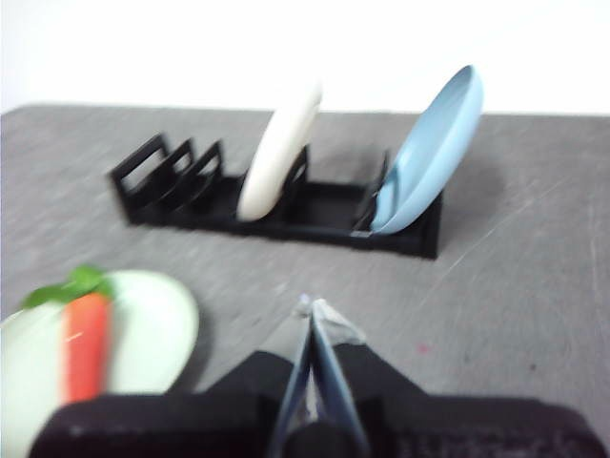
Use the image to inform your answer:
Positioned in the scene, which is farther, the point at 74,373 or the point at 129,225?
the point at 129,225

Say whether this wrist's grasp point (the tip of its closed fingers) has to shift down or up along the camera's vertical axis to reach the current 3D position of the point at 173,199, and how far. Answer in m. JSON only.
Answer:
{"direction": "up", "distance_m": 0.062}

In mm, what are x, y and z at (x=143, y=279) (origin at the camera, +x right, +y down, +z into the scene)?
(-180, 55, 459)

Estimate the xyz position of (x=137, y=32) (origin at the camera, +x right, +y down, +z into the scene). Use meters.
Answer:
(-0.325, -0.362, 0.803)

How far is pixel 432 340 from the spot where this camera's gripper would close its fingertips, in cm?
28.8

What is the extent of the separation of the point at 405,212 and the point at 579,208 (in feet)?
0.85

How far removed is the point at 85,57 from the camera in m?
0.86

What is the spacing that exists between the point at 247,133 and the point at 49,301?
0.43m

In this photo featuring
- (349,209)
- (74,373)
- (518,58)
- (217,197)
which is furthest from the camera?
(518,58)

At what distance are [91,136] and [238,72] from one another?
0.30m

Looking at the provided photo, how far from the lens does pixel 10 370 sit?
1.313 ft

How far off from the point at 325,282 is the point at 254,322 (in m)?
0.09

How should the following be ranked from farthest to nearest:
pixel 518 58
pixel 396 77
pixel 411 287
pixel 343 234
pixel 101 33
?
pixel 101 33 → pixel 396 77 → pixel 518 58 → pixel 343 234 → pixel 411 287

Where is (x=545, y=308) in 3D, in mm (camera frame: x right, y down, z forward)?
(219, 76, 407)

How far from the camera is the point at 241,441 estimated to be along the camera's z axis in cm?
5.3

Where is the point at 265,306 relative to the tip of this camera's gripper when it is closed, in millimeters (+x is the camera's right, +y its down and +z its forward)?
(-48, 55, 305)

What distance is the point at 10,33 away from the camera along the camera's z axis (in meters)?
0.86

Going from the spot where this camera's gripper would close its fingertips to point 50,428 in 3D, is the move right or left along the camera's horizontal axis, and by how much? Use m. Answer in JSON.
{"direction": "left", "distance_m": 0.032}

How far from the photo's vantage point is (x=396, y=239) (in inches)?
18.72

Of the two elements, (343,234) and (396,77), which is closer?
(343,234)

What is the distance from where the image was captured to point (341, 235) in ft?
1.61

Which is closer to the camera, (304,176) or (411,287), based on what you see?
(411,287)

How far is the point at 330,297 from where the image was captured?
0.44 m

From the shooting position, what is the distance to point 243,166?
0.67m

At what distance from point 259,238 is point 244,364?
44.0 cm

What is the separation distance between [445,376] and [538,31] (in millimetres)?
560

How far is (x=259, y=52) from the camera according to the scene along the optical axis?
772 millimetres
